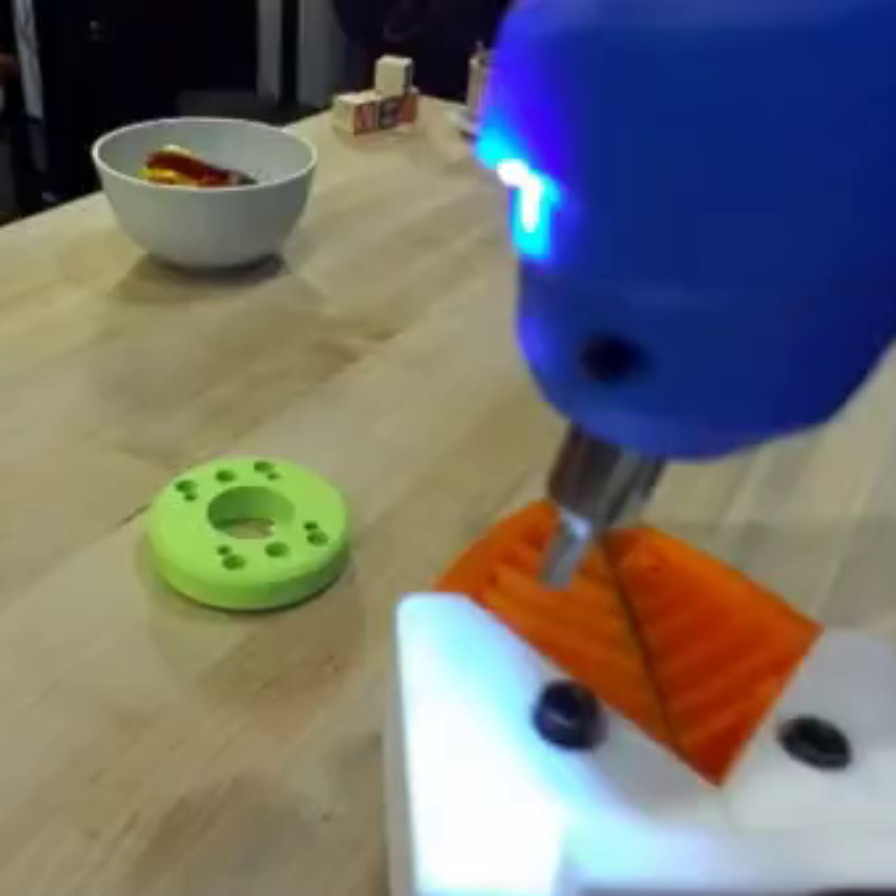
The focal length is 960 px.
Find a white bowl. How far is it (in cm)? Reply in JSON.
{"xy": [196, 225], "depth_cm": 61.4}
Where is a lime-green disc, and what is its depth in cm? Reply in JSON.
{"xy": [244, 516], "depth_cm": 44.2}
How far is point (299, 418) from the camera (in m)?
0.525
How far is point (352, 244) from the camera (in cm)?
72.7
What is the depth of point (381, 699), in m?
0.370
